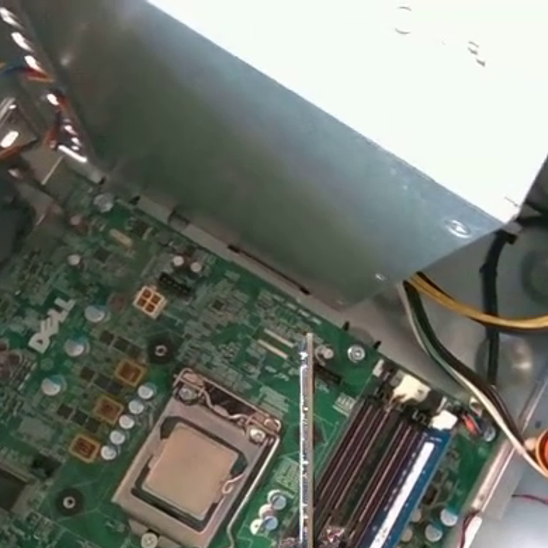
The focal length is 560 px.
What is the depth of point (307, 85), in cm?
11.5
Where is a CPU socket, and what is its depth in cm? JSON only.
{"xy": [210, 446], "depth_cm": 24.1}
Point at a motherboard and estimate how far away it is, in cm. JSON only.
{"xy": [90, 470], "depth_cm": 23.9}
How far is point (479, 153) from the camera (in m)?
0.117
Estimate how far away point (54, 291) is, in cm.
24.4
